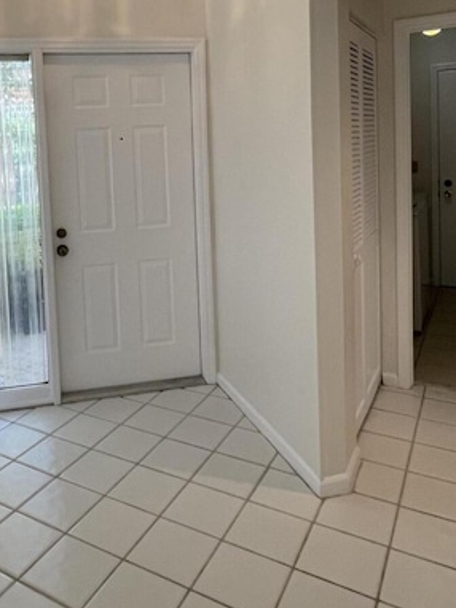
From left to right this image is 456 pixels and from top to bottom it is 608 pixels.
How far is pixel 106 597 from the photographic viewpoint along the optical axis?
2.00 meters

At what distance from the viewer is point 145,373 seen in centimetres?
345

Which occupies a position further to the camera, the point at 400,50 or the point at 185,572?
the point at 400,50

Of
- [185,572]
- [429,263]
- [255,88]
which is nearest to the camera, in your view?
[185,572]

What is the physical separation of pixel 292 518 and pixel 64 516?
0.90 m

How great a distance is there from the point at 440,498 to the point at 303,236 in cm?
117

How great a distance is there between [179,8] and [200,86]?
1.53ft

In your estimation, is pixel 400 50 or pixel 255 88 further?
pixel 400 50

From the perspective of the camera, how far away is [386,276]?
339 centimetres

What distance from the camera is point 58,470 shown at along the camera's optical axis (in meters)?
2.63

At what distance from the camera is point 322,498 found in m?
2.59

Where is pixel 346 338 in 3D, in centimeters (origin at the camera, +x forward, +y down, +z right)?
(259, 10, 48)

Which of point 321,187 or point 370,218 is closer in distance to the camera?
point 321,187

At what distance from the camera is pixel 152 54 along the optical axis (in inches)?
114

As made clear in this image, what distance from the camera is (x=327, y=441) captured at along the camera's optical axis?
255 centimetres

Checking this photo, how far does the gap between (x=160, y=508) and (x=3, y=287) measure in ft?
4.72

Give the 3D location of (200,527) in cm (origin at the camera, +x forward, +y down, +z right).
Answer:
(236, 82, -14)

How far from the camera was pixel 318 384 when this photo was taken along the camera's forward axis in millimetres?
2499

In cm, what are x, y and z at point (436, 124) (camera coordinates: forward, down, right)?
(529, -174, 189)

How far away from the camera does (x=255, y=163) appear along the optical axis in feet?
8.76

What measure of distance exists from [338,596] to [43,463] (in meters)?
1.34

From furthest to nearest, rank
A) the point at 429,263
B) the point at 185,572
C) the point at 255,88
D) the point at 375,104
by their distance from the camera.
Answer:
the point at 429,263, the point at 375,104, the point at 255,88, the point at 185,572

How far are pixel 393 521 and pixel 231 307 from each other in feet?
4.05
